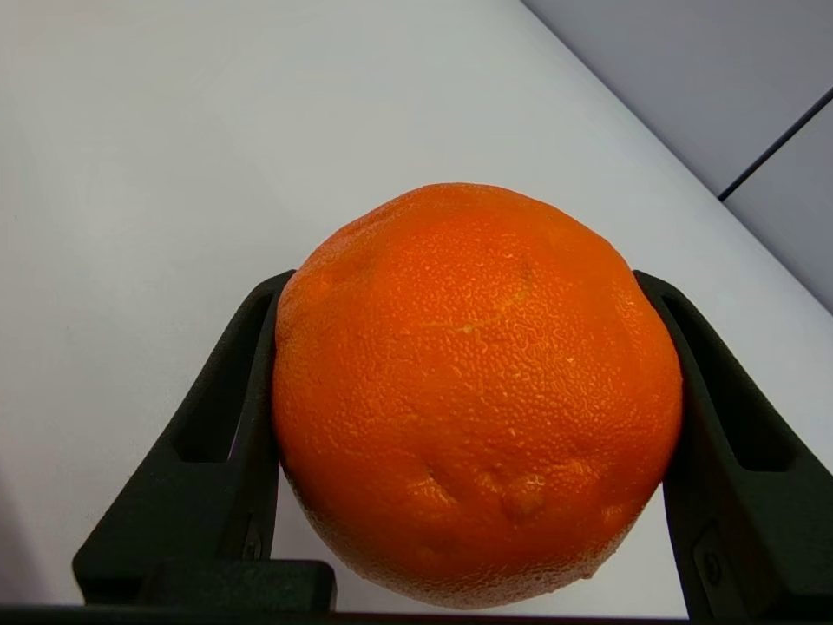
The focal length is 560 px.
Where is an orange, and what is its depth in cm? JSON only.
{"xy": [478, 374], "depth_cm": 7.4}
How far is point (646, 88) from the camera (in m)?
0.302
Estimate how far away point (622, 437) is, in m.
0.077
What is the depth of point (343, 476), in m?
0.079
